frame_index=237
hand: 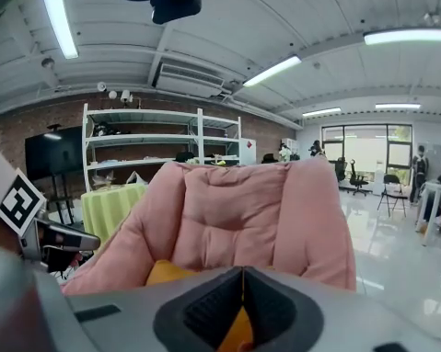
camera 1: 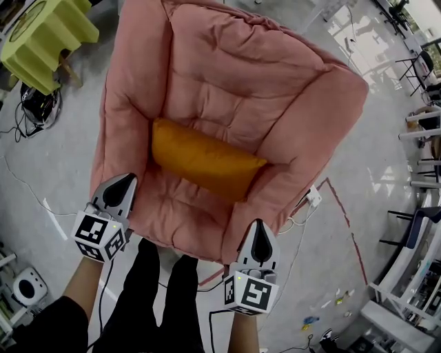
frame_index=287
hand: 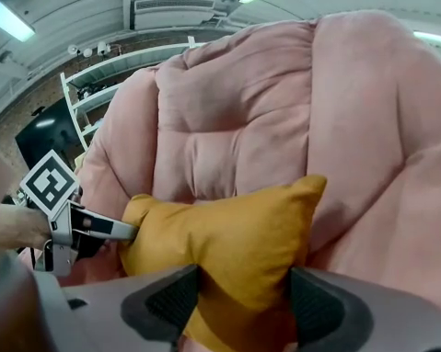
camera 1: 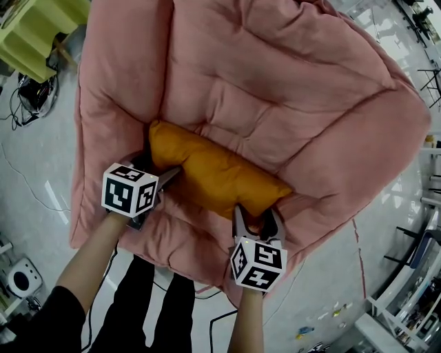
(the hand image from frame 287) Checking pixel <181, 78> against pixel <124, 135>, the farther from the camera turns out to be pixel <124, 135>.
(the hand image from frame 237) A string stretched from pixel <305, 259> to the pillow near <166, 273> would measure 37 cm.
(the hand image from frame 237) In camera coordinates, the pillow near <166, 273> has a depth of 34 cm.
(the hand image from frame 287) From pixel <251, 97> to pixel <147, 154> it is 27 cm.
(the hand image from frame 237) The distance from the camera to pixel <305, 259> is 21 cm.
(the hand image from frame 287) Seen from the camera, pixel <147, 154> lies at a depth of 33 cm.
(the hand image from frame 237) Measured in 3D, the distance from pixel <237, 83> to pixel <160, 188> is 316 cm.
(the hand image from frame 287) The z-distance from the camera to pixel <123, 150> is 31 cm.
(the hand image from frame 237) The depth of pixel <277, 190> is 39 cm.
